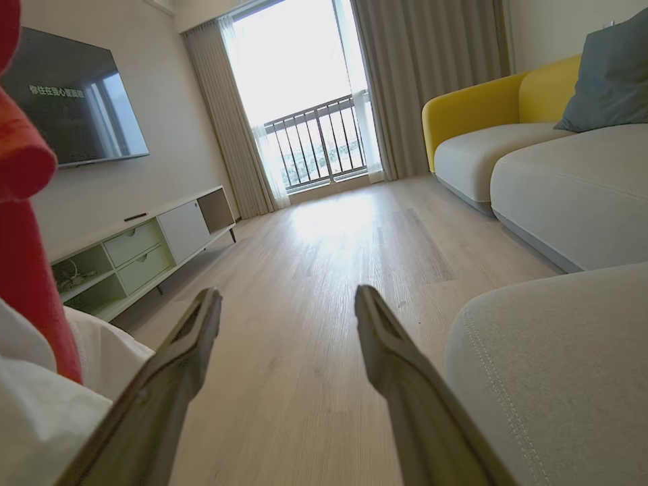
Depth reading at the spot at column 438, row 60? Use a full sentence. The spot at column 438, row 60 sits 334 centimeters from the camera.
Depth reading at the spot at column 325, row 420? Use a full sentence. The spot at column 325, row 420 sits 79 centimeters from the camera.
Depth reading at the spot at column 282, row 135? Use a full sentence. The spot at column 282, row 135 sits 370 centimeters from the camera.
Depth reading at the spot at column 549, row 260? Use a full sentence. The spot at column 549, row 260 sits 124 centimeters from the camera.
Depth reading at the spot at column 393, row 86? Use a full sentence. The spot at column 393, row 86 sits 342 centimeters from the camera.
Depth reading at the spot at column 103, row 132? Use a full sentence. The spot at column 103, row 132 sits 189 centimeters from the camera.
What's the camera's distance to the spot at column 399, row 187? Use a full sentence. Seen from the camera, the spot at column 399, row 187 lies at a depth of 308 centimeters.
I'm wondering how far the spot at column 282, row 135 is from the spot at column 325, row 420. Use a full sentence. Measured point to point, the spot at column 325, row 420 and the spot at column 282, row 135 are 336 centimeters apart.
